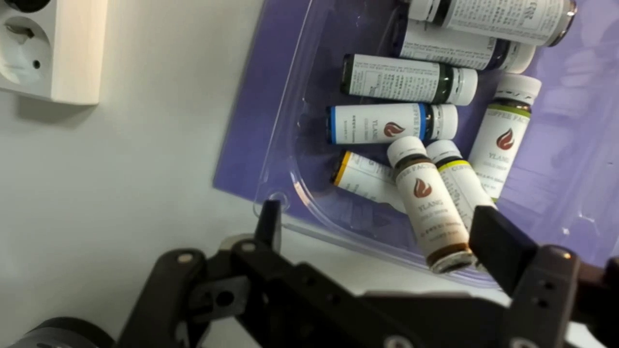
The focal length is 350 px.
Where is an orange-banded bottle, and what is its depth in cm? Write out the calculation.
Location: (362, 176)
Endpoints: (368, 199), (382, 164)
Span in the image = √((382 - 368)² + (199 - 164)²) = 38 px
Physical span ≈ 2.4 cm
Depth = focal length · physical span / span in the image = 350 · 2.4 / 38 = 22.1 cm
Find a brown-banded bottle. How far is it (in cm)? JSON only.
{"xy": [430, 208], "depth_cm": 18.0}
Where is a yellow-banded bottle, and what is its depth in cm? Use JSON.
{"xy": [462, 186], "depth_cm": 19.5}
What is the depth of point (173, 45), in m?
0.24
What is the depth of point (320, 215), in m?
0.25
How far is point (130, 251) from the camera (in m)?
0.27
